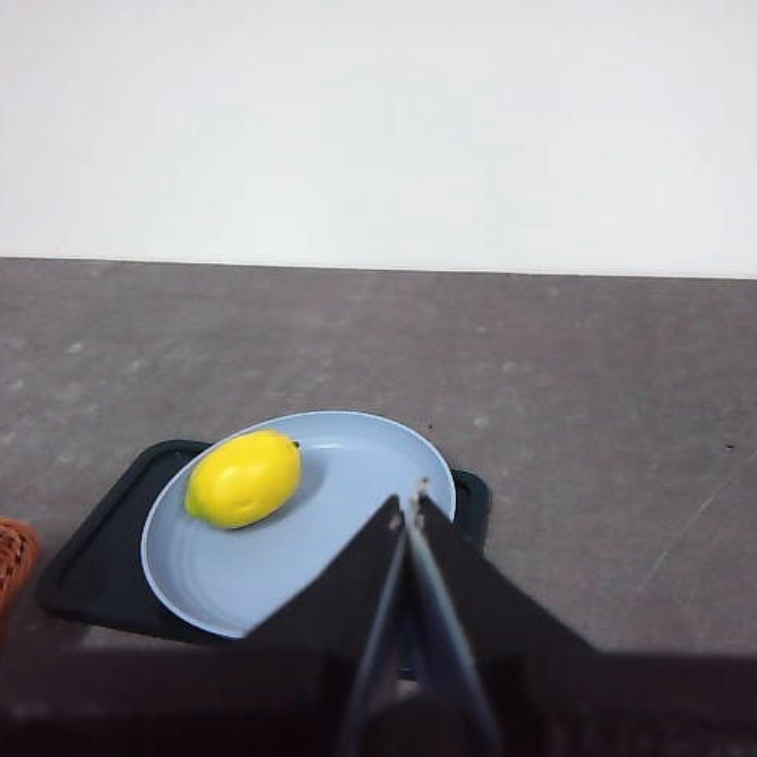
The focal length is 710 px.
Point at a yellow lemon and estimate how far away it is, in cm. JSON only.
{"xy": [243, 478], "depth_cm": 44.9}
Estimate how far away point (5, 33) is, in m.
0.752
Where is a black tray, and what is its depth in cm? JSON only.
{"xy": [104, 544], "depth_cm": 47.5}
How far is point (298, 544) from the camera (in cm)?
45.9
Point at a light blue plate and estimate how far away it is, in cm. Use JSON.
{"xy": [349, 472], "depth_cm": 51.0}
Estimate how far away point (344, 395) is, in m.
0.613
